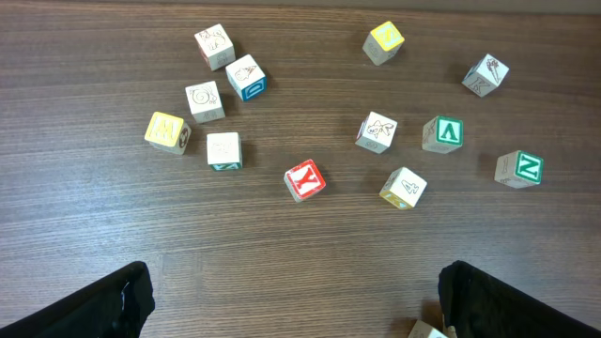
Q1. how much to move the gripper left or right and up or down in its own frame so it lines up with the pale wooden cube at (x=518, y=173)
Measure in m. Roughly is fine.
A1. It's 0.23 metres right and 0.07 metres down in the gripper's frame.

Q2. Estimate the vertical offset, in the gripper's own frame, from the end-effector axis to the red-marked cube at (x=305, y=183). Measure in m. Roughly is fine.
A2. The gripper's vertical error to the red-marked cube at (x=305, y=183), expressed in its own frame, is 0.07 metres down.

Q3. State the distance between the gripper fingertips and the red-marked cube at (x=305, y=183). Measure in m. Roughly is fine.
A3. Close to 0.20 metres.

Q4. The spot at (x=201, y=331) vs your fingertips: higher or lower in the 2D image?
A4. The spot at (x=201, y=331) is lower in the 2D image.

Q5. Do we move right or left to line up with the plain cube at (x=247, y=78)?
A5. I'm going with left.

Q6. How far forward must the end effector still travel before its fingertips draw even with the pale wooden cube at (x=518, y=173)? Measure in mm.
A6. Approx. 211 millimetres.

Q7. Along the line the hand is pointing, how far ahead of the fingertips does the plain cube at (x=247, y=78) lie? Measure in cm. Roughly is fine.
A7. About 25 centimetres, forward only.

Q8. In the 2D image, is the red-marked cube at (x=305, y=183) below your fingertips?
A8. No.

